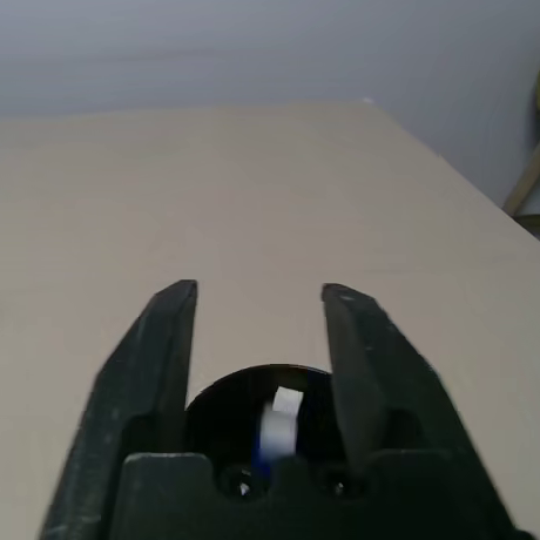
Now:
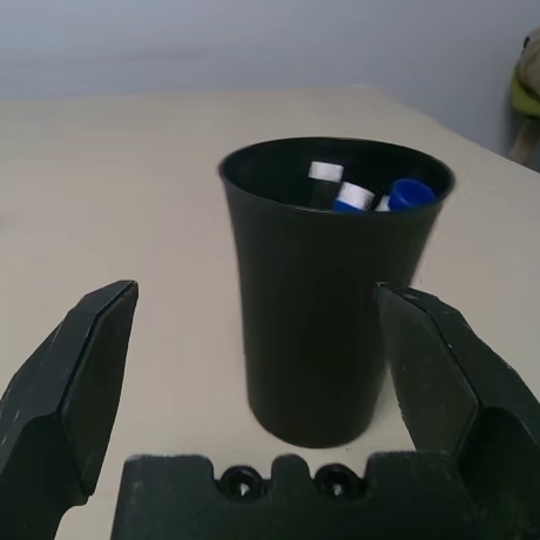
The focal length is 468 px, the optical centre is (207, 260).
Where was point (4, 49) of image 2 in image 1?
[7, 54]
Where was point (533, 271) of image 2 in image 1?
[521, 407]
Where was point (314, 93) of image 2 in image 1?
[322, 112]
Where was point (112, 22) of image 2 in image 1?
[116, 25]
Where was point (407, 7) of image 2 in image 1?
[428, 3]
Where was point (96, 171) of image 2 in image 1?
[90, 235]
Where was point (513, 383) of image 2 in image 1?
on the gripper
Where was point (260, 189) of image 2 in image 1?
[218, 424]
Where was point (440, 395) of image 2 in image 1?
on the gripper
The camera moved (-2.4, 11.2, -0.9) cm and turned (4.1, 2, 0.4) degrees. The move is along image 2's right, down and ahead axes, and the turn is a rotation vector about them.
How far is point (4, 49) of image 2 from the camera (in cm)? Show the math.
Same point in image 1: (7, 54)
Lens distortion: small
Without the rotation = (7, 54) rotated by (-4.1, -2, -0.4) degrees = (-8, 91)
Parallax in y = 91 - 49 = 42 px
Pixels from centre = 91 - 260 = -169 px
Depth = (focal length × move down - pixels from centre × move ahead) / parallax = (468 × 11.2 - (-169) × (-0.9)) / 42 = (5241.6 - 152.1) / 42 = 5089.5 / 42 = 121.2 cm
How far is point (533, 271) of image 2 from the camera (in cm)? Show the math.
Same point in image 1: (521, 407)
Lens distortion: small
Without the rotation = (521, 407) rotated by (-4.1, -2, -0.4) degrees = (506, 439)
Parallax in y = 439 - 271 = 168 px
Pixels from centre = 439 - 260 = 179 px
Depth = (focal length × move down - pixels from centre × move ahead) / parallax = (468 × 11.2 - 179 × (-0.9)) / 168 = (5241.6 - (-161.1)) / 168 = 5402.7 / 168 = 32.2 cm
